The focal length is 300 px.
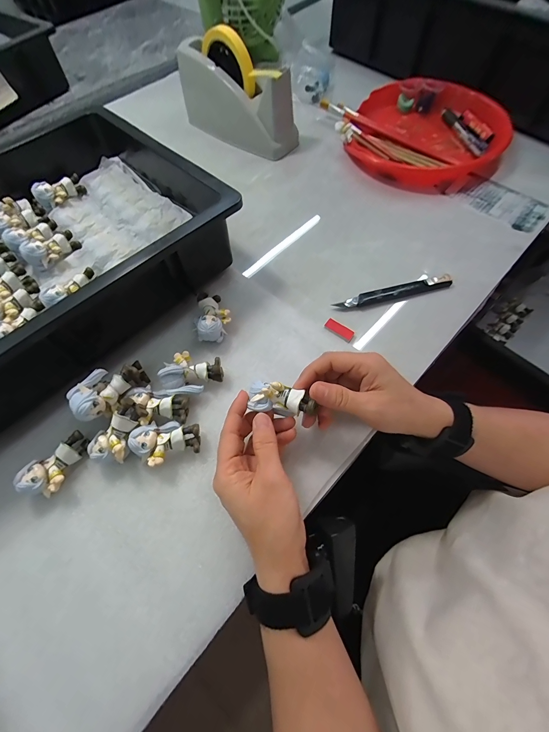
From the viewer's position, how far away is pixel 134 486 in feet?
0.90

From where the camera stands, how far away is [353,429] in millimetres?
289

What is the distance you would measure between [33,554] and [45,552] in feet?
0.03

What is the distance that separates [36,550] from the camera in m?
0.26

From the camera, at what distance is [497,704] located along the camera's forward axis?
0.15m

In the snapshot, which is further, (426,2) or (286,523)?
(426,2)

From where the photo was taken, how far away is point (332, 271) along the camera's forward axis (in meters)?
0.39

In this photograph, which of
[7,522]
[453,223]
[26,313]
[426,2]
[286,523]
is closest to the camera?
[286,523]

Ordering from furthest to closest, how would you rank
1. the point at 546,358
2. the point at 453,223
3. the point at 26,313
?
the point at 546,358 → the point at 453,223 → the point at 26,313

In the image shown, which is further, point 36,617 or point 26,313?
point 26,313

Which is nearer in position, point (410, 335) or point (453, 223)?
point (410, 335)

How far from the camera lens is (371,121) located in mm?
494

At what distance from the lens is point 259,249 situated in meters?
0.40

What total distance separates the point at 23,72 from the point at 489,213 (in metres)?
0.85

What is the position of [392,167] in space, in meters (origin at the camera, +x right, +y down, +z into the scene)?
(0.173, -0.291, 0.435)

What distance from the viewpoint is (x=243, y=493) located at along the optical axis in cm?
21.8

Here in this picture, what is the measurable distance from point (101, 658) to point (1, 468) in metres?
0.19

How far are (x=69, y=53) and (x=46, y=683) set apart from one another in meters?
1.12

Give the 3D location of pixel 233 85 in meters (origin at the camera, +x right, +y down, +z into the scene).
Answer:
(-0.064, -0.431, 0.456)

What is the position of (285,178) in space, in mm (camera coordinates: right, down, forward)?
(17, -285, 450)

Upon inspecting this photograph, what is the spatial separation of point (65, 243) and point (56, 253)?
23mm

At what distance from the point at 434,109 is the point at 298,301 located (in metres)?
0.51

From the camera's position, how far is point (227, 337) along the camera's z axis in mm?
343
